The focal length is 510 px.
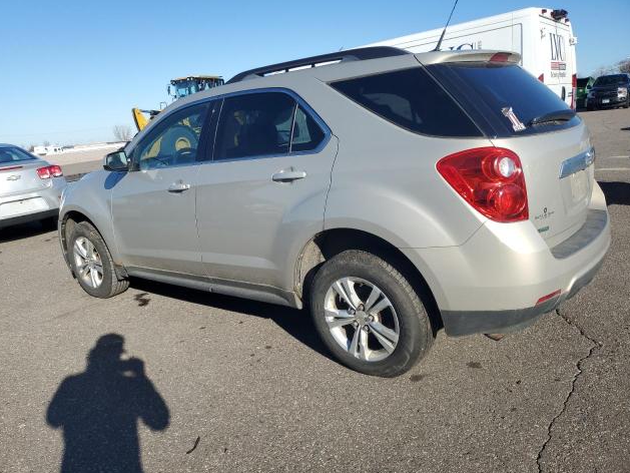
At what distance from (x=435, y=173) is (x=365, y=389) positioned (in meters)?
1.31

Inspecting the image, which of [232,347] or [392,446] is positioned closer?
[392,446]

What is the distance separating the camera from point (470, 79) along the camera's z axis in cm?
281

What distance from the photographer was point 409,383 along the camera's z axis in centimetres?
301

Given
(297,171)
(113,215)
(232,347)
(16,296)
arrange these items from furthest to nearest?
(16,296) → (113,215) → (232,347) → (297,171)

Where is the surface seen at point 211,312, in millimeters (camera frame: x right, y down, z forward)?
(-889, 652, 4404)

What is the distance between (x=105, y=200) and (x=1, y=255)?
425 cm

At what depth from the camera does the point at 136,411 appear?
9.79 feet

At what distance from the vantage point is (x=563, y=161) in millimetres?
2791

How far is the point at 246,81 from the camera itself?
12.0ft

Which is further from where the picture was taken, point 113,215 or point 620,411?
point 113,215

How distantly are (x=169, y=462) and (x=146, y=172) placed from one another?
2.41m

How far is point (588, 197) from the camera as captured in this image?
318cm

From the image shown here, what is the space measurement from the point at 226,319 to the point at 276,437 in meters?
1.70

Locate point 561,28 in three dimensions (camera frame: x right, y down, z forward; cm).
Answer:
(513, -433, 1066)

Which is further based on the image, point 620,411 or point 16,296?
point 16,296

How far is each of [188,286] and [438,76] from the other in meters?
2.48

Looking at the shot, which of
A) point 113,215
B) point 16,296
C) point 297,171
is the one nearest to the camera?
point 297,171

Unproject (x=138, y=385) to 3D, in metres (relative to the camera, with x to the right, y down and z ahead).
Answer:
(-1.14, 0.96, 3.29)

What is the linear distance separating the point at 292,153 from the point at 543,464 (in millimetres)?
2116

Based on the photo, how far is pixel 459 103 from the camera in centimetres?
265

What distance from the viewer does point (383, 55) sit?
3087mm

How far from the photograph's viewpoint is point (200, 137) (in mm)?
3831
